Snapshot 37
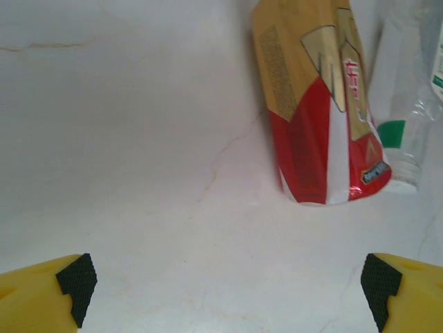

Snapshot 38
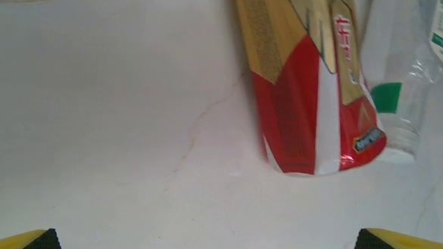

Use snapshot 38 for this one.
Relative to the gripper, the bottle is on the right.
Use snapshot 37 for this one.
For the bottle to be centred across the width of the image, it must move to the left.
